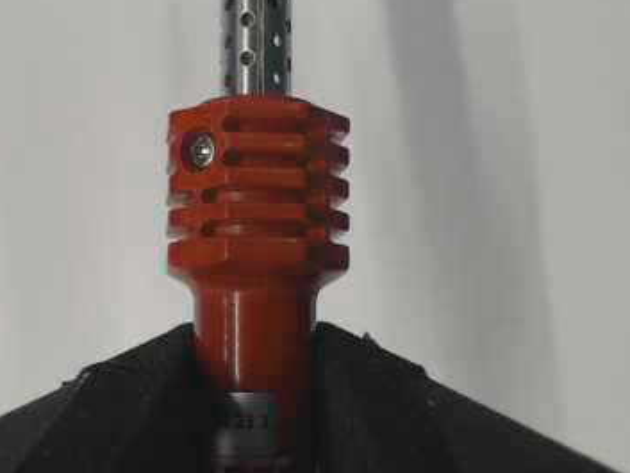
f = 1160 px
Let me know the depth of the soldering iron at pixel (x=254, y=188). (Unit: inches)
5.9in

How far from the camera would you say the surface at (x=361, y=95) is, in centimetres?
21.7cm

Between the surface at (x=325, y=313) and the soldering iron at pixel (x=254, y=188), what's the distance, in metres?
0.075m

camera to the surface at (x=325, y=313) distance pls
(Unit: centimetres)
22.0cm

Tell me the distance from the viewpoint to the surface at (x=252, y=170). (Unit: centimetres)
14.8cm

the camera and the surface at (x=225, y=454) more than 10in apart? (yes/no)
No

